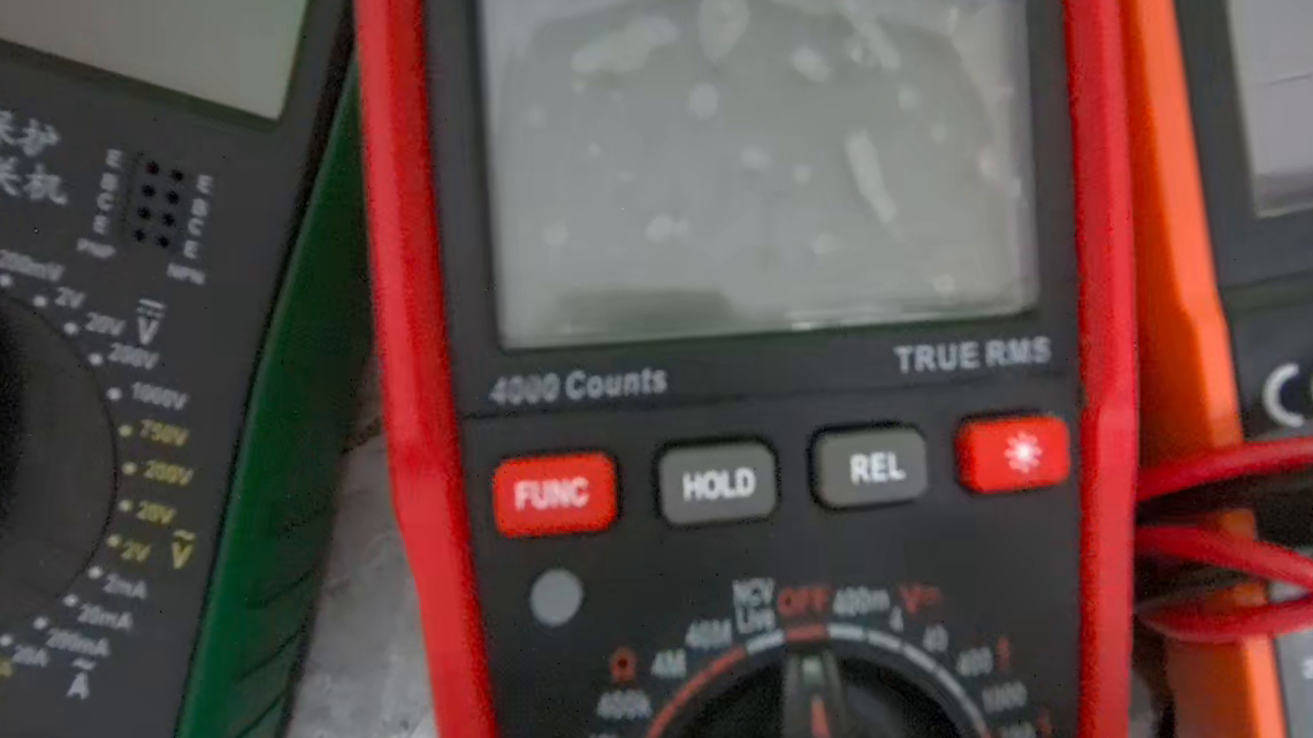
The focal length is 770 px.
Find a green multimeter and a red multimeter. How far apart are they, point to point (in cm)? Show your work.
Green multimeter: at (28, 310), depth ≈ 9.7 cm
Red multimeter: at (741, 32), depth ≈ 7.5 cm
Difference across the image ≈ 9.3 cm
Depth difference = 9.7 - 7.5 = 2.2 cm
Distance = √(difference across the image² + depth difference²) = √(9.3² + 2.2²) = 9.6 cm
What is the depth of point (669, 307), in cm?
7.4
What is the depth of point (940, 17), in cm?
7.7
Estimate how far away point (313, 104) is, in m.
0.101
